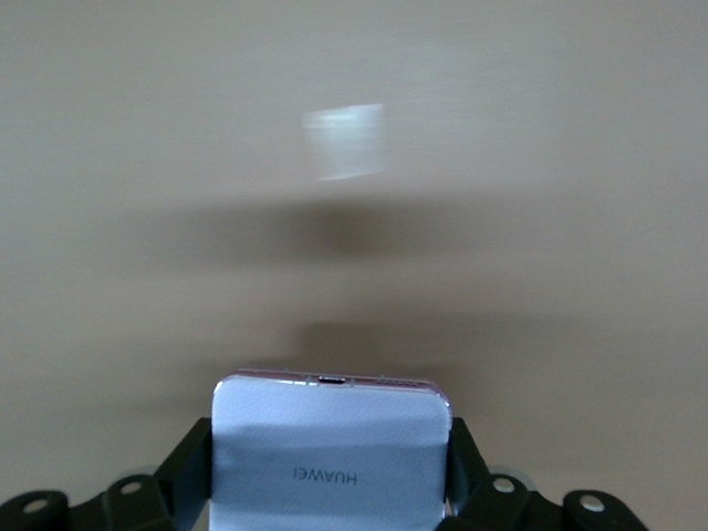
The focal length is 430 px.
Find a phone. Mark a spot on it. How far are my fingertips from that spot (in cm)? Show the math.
Where the fingertips would meet: at (330, 432), depth: about 16.4 cm
Phone: at (318, 453), depth: about 13.1 cm
Forward = object depth - fingertip depth = 13.1 - 16.4 = -3.3 cm
Right of the fingertips: about -0.2 cm
Down from the fingertips: about -0.6 cm
Distance = sqrt(forward^2 + right^2 + down^2) = sqrt((-3.3)^2 + (-0.2)^2 + (-0.6)^2) = 3.4 cm
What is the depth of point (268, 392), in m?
0.13
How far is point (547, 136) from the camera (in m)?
0.19
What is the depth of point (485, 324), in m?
0.21
